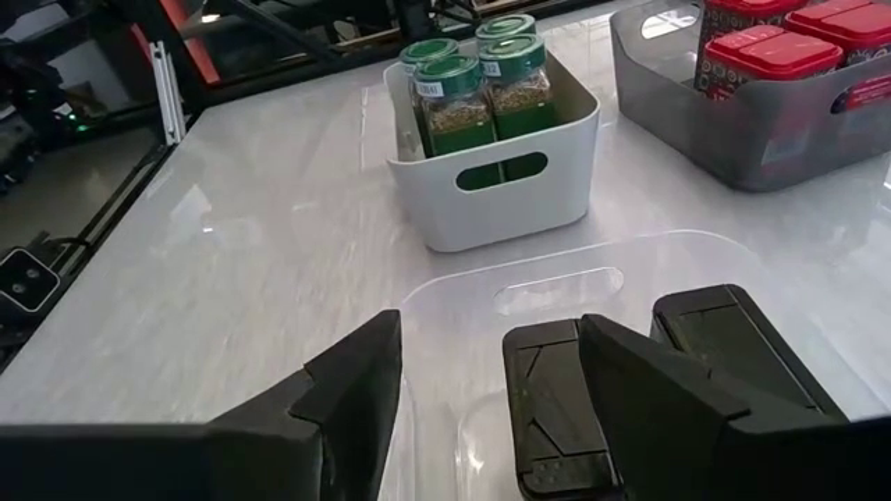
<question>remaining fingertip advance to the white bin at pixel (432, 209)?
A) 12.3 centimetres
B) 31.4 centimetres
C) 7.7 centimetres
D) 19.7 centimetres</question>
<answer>D</answer>
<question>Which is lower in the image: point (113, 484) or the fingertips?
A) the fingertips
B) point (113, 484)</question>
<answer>B</answer>
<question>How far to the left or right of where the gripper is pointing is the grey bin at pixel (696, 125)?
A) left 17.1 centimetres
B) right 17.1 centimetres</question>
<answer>B</answer>
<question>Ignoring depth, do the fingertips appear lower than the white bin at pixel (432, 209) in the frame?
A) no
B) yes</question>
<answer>B</answer>
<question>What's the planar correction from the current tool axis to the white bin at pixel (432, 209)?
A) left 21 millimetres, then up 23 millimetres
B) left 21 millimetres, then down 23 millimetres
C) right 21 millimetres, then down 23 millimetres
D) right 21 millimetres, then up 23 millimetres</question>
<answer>B</answer>
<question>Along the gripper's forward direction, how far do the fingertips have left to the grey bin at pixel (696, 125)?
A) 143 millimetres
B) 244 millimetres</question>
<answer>B</answer>
